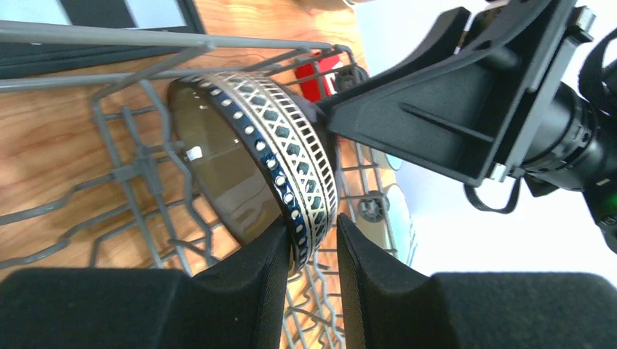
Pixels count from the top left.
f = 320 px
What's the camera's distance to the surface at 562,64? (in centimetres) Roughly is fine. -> 15 centimetres from the camera.
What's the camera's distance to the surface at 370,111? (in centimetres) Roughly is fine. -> 14 centimetres from the camera.
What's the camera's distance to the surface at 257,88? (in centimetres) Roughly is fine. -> 13 centimetres from the camera.
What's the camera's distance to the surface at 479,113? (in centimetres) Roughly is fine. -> 16 centimetres from the camera.
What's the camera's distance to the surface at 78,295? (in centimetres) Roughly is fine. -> 3 centimetres from the camera.
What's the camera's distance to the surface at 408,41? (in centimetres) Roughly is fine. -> 57 centimetres from the camera.
